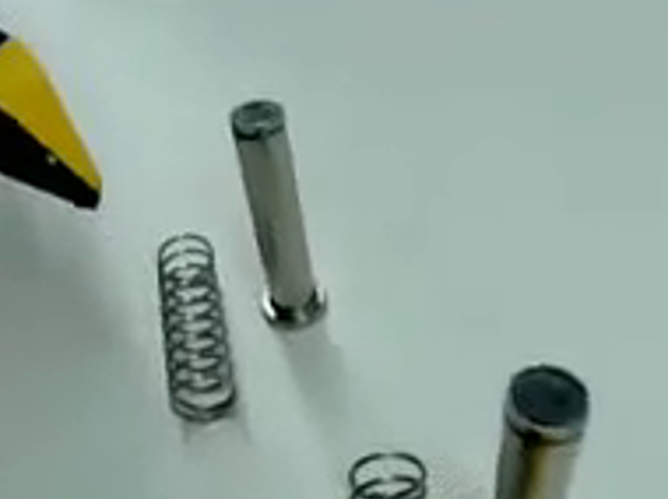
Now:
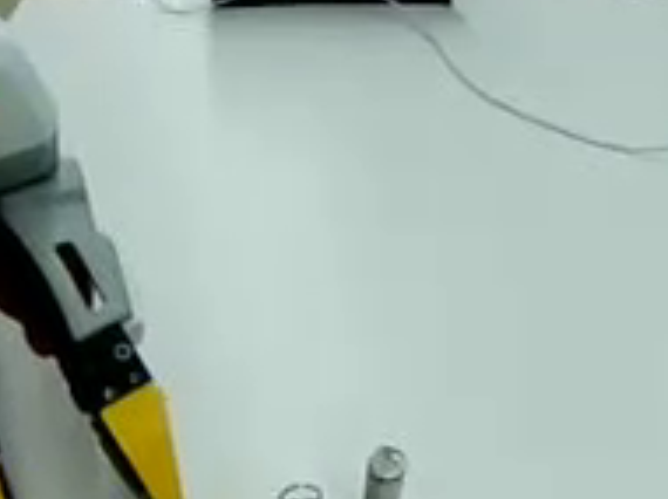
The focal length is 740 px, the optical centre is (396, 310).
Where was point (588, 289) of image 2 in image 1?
[506, 16]
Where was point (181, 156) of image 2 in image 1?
[34, 21]
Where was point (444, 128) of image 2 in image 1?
out of view
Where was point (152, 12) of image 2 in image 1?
out of view
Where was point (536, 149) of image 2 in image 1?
out of view
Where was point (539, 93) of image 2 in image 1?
out of view
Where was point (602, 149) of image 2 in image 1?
out of view
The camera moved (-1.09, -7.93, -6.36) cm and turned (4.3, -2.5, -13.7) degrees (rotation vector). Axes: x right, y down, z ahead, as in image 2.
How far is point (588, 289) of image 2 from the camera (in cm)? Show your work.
Same point in image 1: (506, 16)
Lens distortion: too large to triangulate
Depth ~ 37.6 cm
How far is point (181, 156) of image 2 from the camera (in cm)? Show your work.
Same point in image 1: (34, 21)
Lens distortion: too large to triangulate
Depth ~ 43.6 cm
